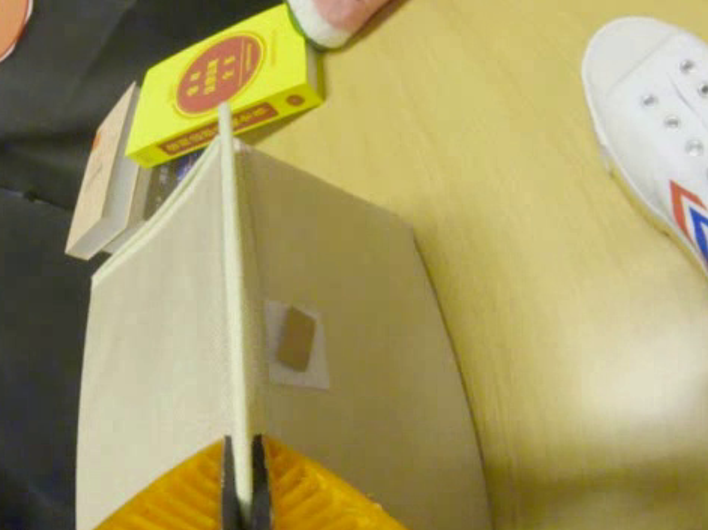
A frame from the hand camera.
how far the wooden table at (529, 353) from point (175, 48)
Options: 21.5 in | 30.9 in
30.9 in
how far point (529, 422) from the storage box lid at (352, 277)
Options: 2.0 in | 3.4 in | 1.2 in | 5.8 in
5.8 in
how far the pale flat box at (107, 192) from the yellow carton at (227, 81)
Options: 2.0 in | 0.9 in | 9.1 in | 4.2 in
9.1 in
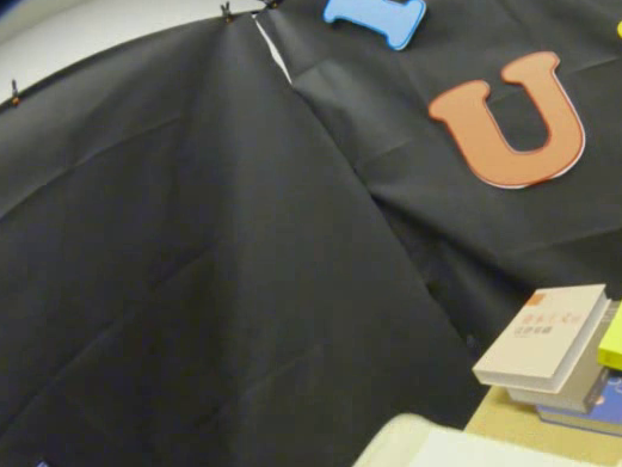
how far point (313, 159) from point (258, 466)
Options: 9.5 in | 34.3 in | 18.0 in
34.3 in
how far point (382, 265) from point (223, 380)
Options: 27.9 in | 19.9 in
19.9 in
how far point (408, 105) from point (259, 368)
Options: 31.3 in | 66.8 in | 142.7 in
31.3 in
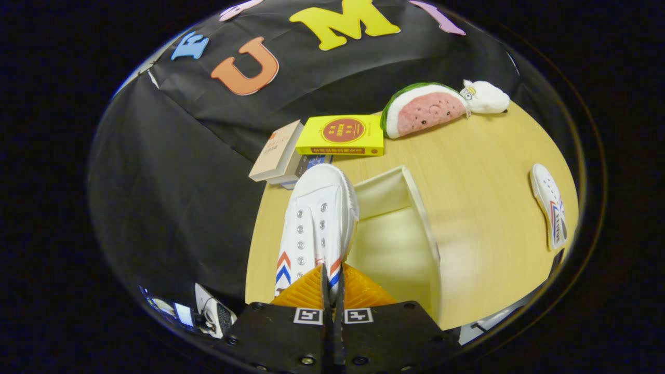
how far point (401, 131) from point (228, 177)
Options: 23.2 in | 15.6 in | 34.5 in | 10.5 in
34.5 in
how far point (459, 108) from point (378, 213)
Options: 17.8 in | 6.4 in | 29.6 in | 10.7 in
17.8 in
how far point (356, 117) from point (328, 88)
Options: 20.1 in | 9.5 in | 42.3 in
9.5 in
